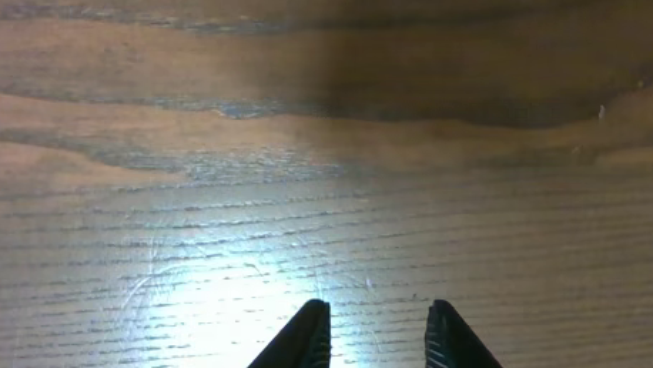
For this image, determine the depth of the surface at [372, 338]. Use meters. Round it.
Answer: approximately 0.17 meters
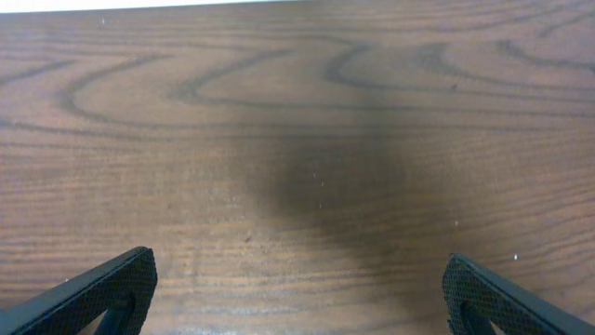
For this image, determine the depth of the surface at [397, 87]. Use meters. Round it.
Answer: approximately 0.27 meters
